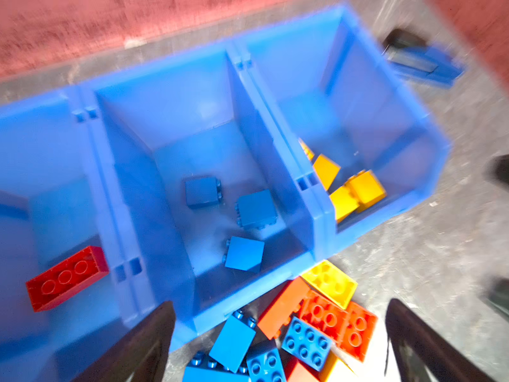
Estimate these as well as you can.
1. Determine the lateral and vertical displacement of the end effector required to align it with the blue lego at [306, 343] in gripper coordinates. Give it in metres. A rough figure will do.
0.03 metres to the right; 0.16 metres down
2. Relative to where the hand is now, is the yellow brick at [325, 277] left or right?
right
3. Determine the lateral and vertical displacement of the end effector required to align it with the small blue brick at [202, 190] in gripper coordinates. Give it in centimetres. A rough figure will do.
10 centimetres to the left; 4 centimetres down
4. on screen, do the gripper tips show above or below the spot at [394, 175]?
below
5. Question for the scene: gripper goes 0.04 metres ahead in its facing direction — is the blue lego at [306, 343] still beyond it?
yes
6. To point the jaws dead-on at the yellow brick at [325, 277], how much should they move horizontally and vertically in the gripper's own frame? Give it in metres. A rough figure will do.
0.05 metres to the right; 0.11 metres down
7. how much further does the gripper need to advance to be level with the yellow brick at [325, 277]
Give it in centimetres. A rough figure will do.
approx. 12 centimetres
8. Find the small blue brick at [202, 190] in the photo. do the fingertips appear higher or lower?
lower
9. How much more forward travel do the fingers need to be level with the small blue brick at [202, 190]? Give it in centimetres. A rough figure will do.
approx. 18 centimetres
